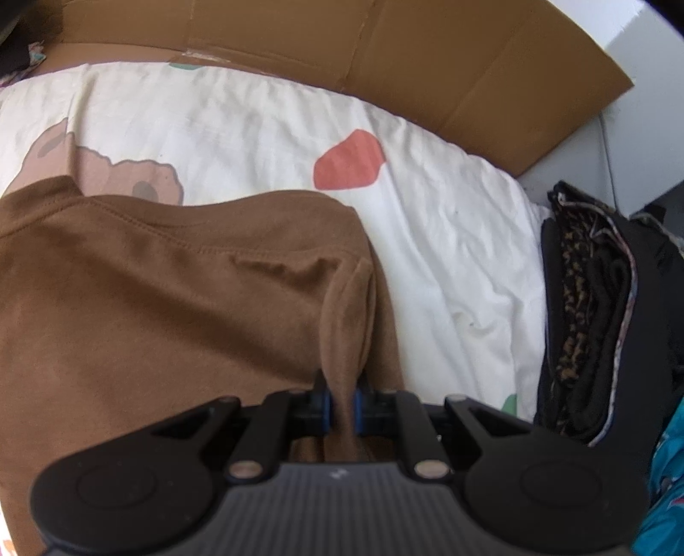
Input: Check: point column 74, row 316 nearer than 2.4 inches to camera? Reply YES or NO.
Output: NO.
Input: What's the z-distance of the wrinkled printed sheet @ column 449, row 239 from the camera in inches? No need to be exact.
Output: 9
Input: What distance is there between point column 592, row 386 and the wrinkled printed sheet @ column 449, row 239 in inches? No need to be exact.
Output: 6
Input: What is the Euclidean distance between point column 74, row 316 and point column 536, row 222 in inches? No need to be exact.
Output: 16
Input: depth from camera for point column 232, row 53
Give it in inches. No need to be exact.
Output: 10
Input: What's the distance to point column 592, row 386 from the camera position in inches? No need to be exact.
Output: 6
